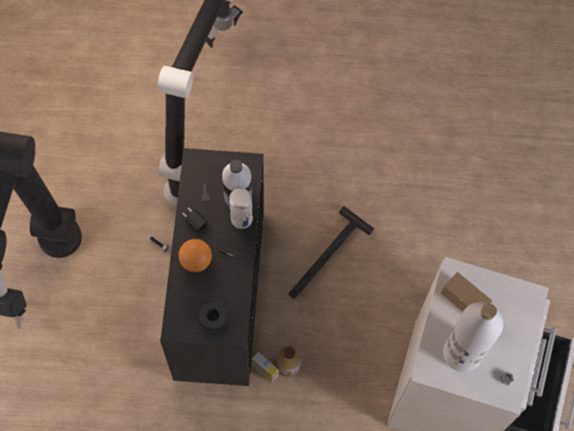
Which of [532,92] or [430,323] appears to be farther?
[532,92]

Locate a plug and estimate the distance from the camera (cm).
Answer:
(195, 220), 256.0 cm

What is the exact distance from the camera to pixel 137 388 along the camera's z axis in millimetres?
2805

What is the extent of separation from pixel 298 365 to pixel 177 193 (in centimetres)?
61.4

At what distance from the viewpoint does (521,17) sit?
330.0cm

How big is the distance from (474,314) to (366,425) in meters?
0.786

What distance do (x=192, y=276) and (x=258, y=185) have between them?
29.3cm

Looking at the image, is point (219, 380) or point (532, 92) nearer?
point (219, 380)

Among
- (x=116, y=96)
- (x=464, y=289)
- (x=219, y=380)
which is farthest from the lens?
(x=116, y=96)

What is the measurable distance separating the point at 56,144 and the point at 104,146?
14.5cm

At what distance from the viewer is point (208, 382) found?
2.800 m

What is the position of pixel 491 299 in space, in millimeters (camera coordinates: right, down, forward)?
(476, 195, 2400)

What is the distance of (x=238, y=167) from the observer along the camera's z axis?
245.4 centimetres

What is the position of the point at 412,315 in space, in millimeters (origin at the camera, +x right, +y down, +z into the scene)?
(351, 280, 2900)

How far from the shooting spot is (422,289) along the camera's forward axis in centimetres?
293.1

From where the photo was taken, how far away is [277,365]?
2.808 metres

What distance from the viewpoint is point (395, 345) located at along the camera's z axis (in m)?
2.866

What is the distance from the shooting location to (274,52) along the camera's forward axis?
3.232m

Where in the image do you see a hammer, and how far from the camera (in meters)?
(332,248), 2.949 meters
